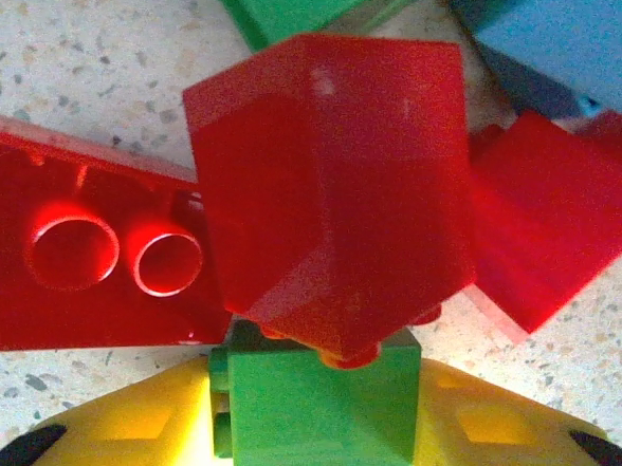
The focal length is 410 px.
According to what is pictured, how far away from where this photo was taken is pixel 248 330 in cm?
8.4

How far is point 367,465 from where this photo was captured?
0.08 m

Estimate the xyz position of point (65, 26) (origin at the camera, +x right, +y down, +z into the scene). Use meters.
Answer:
(-0.048, -0.040, 0.079)

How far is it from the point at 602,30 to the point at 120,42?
8.0 cm

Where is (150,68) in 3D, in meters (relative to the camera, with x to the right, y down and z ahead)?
(-0.032, -0.033, 0.082)

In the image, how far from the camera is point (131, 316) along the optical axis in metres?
0.07

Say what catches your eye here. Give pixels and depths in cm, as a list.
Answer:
- green brick (319, 404): 7.8 cm

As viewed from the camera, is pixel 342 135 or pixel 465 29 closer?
pixel 342 135

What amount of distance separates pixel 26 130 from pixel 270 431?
6.5 centimetres

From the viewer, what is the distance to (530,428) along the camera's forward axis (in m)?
0.06

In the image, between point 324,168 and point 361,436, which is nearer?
point 324,168

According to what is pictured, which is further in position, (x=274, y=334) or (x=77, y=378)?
(x=77, y=378)

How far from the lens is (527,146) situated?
0.07 metres

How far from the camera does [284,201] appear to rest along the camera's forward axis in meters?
0.05

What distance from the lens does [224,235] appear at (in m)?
0.06

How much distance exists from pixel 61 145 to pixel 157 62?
0.03 meters

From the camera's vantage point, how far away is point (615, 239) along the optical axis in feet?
0.22
